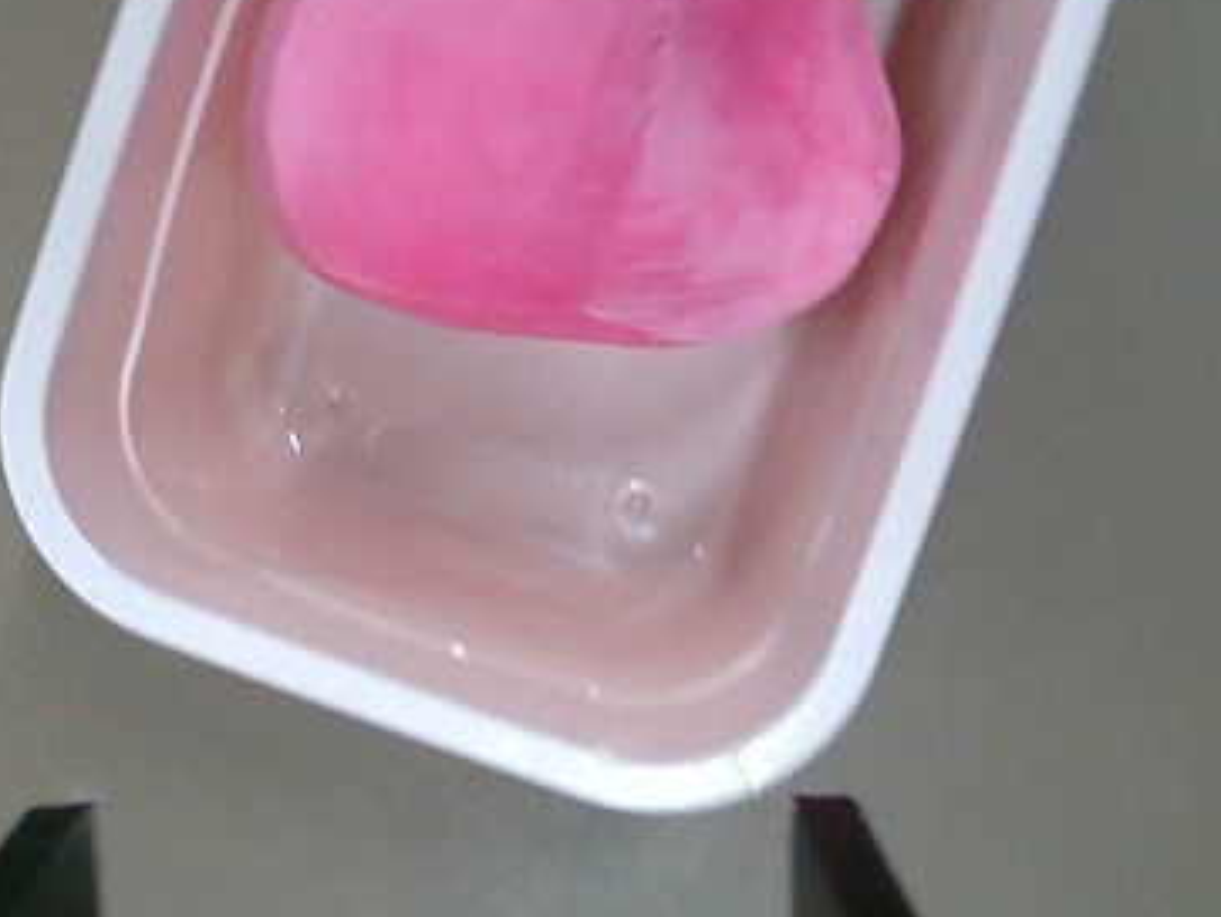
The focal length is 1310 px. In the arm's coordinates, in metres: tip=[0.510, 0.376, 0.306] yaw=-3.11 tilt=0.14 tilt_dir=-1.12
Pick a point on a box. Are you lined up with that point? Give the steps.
Box: pixel (608, 574)
Where the gripper would land: (541, 538)
Gap right in the picture ~ 0.024 m
Gap up in the picture ~ -0.013 m
Picture right, in the arm's axes = (cos(yaw), sin(yaw)) = (cos(-3.11), sin(-3.11)) = (-1.000, -0.032)
Picture up, in the arm's axes = (-sin(yaw), cos(yaw)) = (0.032, -1.000)
Move = gap right * picture right + gap up * picture up = 0.024 * (-1.000, -0.032) + (-0.013) * (0.032, -1.000) = (-0.024, 0.012) m
Target = tip + move = (0.510, 0.376) + (-0.024, 0.012) = (0.486, 0.388) m
Distance to move = sqrt((-0.024)**2 + 0.012**2) = 0.027 m
Lined up (within 0.02 m)? 0.027 >= 0.02, so no
